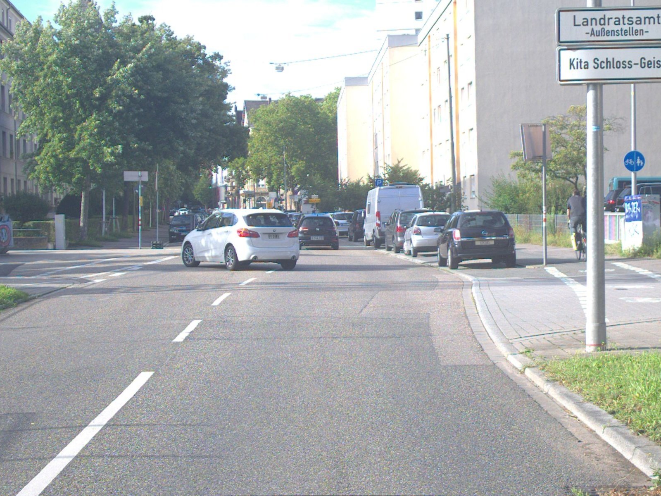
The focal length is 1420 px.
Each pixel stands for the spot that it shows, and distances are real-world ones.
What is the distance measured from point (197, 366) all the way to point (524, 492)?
21.4 ft

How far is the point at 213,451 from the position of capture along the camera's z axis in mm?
9251

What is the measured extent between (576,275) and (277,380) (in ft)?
59.1

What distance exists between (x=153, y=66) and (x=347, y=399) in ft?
171

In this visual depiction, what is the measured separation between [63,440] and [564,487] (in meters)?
3.49

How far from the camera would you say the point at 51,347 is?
54.2 feet

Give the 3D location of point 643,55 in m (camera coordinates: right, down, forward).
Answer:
(2.99, -1.83, 13.55)

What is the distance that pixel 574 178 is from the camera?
193 feet

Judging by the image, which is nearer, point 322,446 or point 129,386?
point 322,446

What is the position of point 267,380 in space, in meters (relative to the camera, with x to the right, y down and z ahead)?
(-0.57, 1.20, 12.88)

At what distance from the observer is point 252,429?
9.97 metres

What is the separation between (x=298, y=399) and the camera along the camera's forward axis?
1163cm

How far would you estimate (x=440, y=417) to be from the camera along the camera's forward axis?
419 inches

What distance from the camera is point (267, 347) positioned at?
15699 millimetres

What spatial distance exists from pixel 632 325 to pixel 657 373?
18.2ft

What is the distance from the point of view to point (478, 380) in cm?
1344

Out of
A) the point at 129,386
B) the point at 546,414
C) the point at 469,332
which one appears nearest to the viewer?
the point at 546,414

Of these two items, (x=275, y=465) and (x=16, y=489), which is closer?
(x=16, y=489)

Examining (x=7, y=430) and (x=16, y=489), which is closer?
(x=16, y=489)

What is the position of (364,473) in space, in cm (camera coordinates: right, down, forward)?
(21, 134, 850)

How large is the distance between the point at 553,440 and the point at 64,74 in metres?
54.3

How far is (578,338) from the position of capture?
1560cm

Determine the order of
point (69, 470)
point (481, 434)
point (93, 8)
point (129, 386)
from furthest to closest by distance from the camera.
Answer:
point (93, 8)
point (129, 386)
point (481, 434)
point (69, 470)
